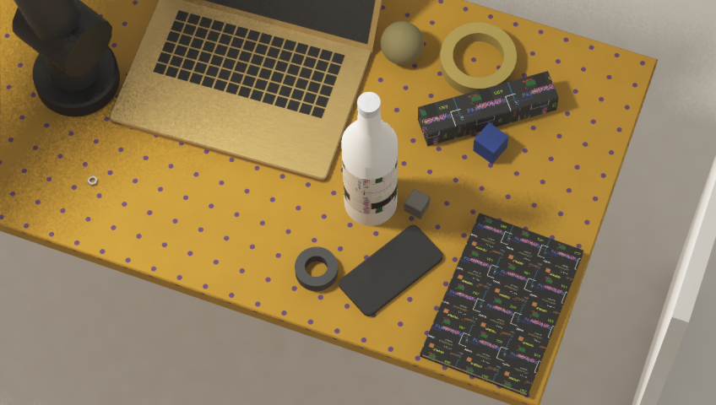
Prompt: Could you estimate how far the phone @ column 390, row 270 is from the camera?
Response: About 2.6m.

Prompt: What's the distance between the laptop @ column 252, row 78 and the phone @ column 390, row 270?
Response: About 0.4m.

Prompt: How far off is point column 453, row 321 from whoever took this picture?
Response: About 2.6m.

